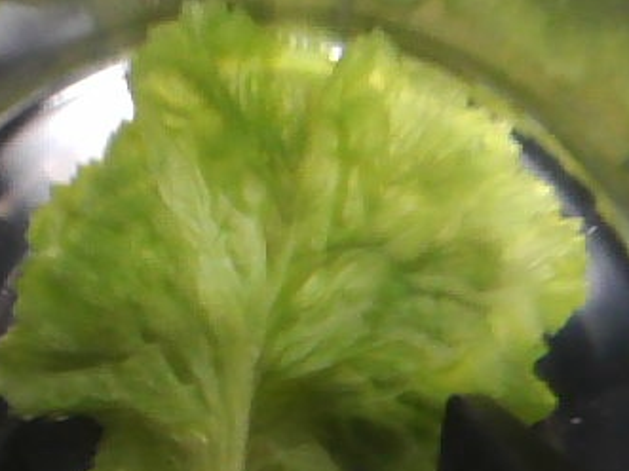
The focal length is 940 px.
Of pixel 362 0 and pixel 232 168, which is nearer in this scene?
pixel 232 168

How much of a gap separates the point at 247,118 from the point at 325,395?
40mm

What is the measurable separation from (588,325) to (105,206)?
94mm

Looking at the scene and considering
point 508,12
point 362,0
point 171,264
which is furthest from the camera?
point 362,0

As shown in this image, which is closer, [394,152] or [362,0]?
[394,152]

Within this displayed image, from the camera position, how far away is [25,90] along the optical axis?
0.197 meters

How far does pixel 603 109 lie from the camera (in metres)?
0.164

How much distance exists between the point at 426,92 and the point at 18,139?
4.01 inches

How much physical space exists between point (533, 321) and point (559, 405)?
45 millimetres

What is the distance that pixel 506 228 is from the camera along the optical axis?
13.3cm

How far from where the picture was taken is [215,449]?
4.92 inches

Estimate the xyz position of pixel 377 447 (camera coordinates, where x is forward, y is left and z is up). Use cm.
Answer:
(13.5, -0.9, -3.0)

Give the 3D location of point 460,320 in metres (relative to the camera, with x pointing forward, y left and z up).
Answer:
(0.131, -0.020, -0.012)

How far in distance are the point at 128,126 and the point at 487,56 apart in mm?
98

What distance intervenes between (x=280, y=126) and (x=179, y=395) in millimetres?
40

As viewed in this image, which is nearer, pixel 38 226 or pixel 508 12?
pixel 38 226

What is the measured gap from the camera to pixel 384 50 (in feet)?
0.503

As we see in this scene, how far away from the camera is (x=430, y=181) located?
13.2 cm

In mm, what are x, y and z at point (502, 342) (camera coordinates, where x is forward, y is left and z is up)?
(133, -26, -15)

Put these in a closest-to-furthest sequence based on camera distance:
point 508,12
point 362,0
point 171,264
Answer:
1. point 171,264
2. point 508,12
3. point 362,0

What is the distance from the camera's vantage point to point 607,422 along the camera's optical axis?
0.175 meters

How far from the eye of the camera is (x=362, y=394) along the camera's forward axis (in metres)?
0.132

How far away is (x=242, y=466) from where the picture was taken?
0.125m
